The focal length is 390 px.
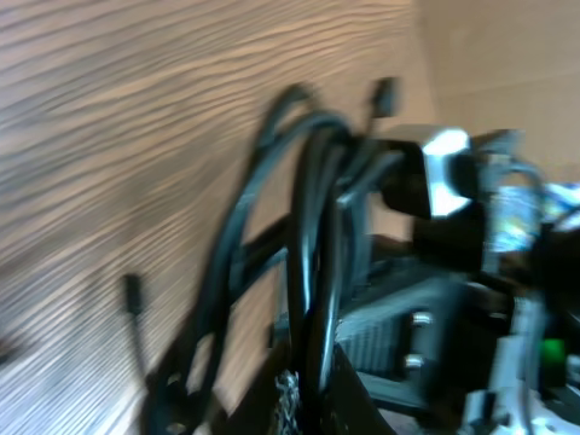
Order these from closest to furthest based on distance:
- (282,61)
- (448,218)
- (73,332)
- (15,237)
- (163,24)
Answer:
(448,218)
(15,237)
(73,332)
(163,24)
(282,61)

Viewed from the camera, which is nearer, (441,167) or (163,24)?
(441,167)

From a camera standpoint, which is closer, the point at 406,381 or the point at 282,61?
the point at 406,381

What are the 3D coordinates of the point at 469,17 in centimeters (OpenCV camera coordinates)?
(32.9, -36.6, 69.4)

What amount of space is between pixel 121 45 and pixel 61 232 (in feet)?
0.415

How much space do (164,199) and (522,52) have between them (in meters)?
0.707

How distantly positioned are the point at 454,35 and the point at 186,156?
2.122 ft

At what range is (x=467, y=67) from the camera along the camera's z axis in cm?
74.0

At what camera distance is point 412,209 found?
189 millimetres

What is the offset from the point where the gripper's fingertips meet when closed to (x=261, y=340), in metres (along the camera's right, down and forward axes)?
(-0.030, 0.078, 0.264)

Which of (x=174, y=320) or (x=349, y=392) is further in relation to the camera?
(x=174, y=320)

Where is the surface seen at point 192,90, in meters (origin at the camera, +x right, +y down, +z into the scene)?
(-0.074, -0.098, 0.306)

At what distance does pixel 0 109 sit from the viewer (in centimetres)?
20.9

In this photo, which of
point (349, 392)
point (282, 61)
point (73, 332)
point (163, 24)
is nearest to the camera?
point (349, 392)

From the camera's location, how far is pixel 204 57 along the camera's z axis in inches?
12.43

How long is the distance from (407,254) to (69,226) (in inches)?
7.49

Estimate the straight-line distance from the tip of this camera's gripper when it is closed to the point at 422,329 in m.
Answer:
0.088

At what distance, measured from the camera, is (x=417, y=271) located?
172 mm

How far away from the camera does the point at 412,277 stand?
167 millimetres

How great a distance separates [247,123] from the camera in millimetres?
352

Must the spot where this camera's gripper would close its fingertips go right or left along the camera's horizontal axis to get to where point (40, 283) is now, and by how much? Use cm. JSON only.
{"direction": "left", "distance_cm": 14.0}

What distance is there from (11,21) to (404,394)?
269mm

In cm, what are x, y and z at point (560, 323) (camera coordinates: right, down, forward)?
(12.8, 5.0, 17.7)

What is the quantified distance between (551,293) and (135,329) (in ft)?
0.800

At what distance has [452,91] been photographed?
776mm

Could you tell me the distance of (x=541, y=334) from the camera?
176 mm

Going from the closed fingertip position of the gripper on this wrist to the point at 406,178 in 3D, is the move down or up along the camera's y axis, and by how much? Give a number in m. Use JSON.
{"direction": "up", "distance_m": 0.053}
